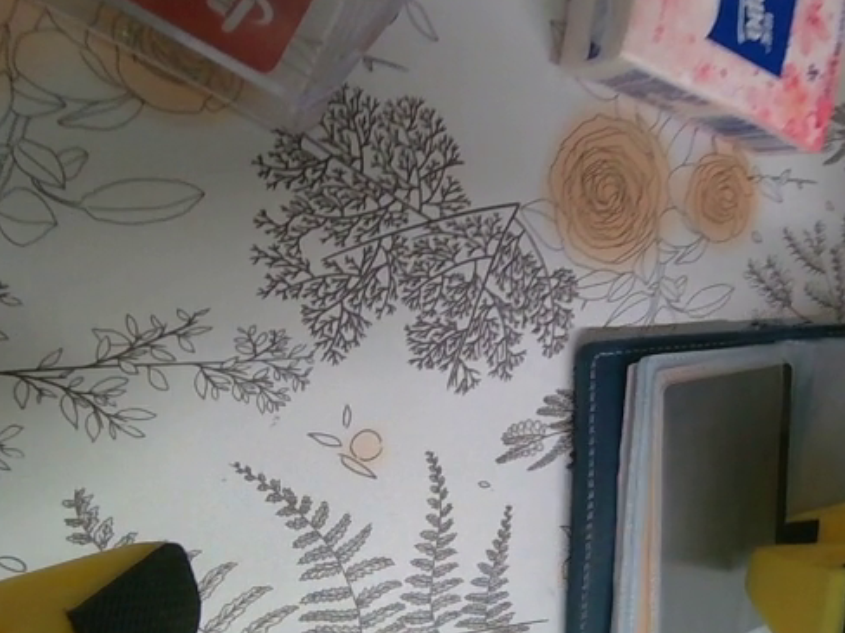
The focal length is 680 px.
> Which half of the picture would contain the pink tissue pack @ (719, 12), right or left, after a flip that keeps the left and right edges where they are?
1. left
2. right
2.
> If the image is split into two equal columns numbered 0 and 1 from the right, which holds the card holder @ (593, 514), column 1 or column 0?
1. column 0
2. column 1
1.
